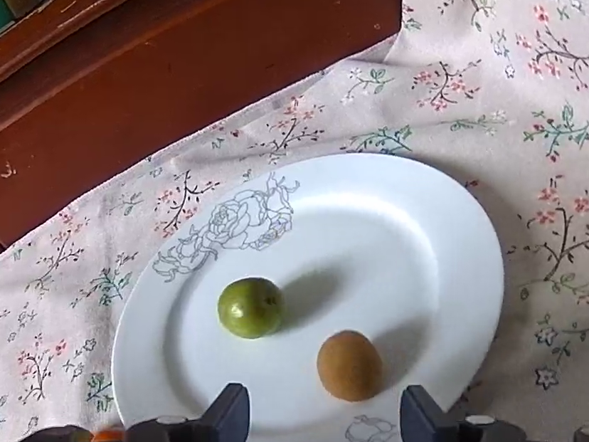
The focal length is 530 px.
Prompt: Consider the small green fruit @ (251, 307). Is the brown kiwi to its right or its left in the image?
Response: Right.

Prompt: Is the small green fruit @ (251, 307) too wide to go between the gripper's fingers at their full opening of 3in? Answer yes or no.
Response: No.

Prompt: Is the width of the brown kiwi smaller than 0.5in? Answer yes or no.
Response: No.

